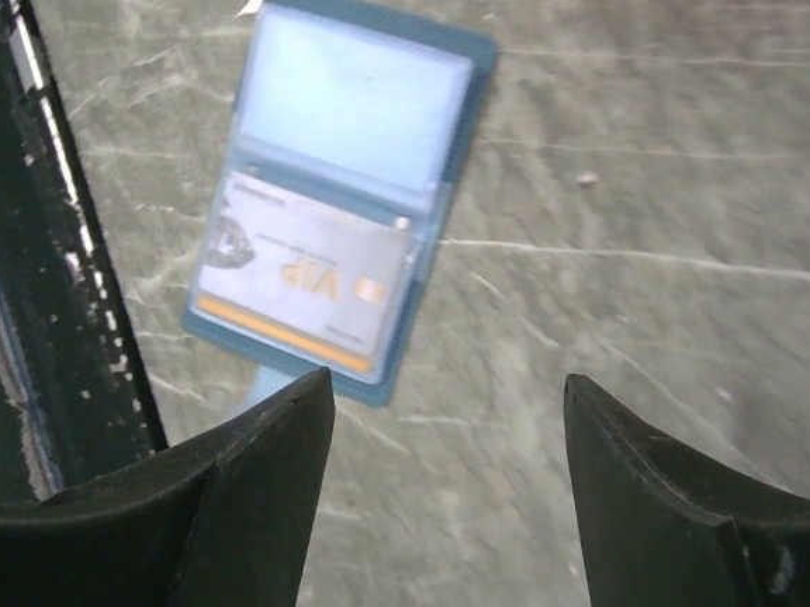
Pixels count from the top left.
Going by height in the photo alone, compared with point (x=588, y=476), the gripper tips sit higher.
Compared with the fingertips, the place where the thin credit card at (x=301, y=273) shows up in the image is higher.
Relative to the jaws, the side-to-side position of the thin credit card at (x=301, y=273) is 6.6 centimetres left.
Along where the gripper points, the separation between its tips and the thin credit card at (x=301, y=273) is 9.8 centimetres.
